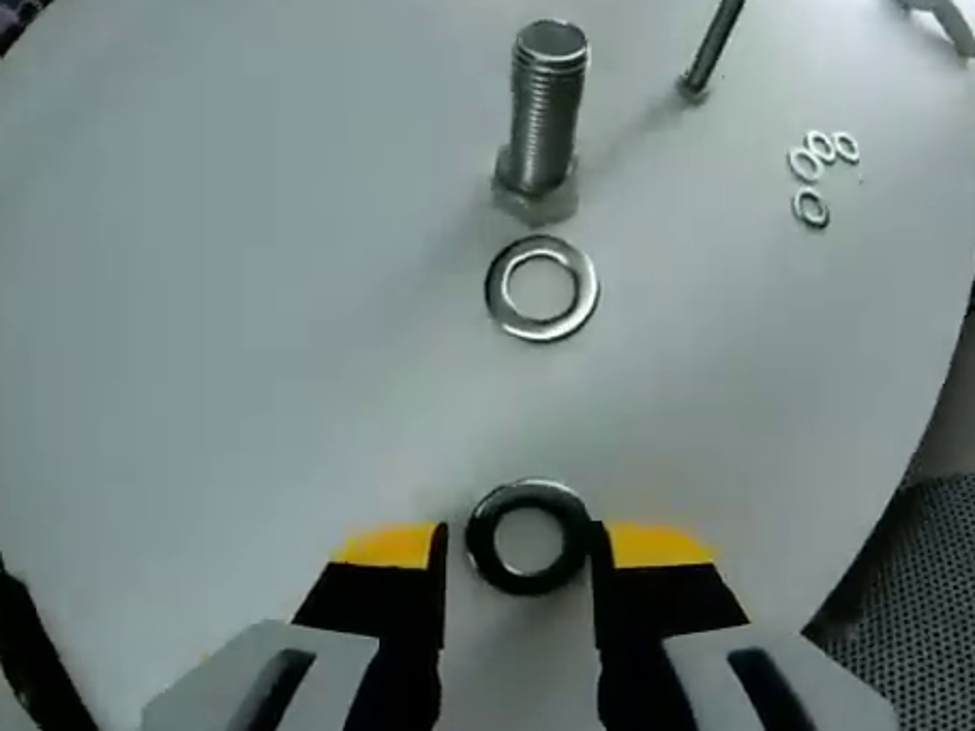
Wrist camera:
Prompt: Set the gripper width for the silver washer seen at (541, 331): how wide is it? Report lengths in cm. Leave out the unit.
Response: 3.7

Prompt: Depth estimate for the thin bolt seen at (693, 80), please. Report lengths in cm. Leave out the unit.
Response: 16.6

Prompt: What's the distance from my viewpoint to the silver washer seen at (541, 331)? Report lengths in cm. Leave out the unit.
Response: 14.2

